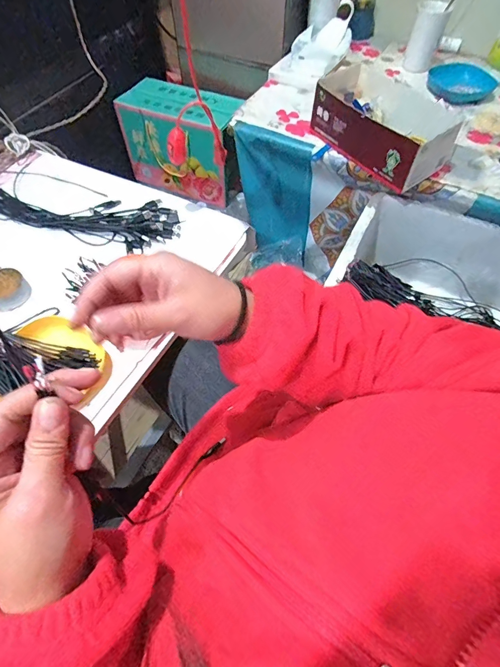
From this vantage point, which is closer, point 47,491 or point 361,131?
point 47,491

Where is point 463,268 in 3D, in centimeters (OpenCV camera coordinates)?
(47.3, -14.3, 80.1)

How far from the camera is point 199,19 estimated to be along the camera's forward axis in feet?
2.962

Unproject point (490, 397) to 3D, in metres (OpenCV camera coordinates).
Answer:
(0.153, 0.040, 0.230)

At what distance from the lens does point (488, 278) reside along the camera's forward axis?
78.8cm

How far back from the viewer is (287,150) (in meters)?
0.757

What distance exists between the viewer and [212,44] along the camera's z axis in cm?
94.2

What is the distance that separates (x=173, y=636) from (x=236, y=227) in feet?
1.792

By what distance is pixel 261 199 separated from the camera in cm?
87.1

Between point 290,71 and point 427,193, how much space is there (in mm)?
436

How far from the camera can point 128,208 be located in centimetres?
65.5

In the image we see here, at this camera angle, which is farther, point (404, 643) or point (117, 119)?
point (117, 119)

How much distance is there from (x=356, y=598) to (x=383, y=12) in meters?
1.248

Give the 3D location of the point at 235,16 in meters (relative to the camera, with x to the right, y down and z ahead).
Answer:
(-0.035, -0.756, 0.864)

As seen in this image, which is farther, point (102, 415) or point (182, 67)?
point (182, 67)

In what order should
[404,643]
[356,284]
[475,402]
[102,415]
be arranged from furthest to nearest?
[356,284], [102,415], [475,402], [404,643]

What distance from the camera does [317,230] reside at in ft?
3.035

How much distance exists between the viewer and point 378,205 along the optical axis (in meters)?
0.760

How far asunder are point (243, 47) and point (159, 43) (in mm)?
230

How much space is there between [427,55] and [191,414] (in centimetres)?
99.7

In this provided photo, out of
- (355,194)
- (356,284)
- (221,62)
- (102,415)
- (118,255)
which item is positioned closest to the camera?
(102,415)

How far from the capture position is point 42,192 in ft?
2.212

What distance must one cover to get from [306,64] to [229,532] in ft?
3.063
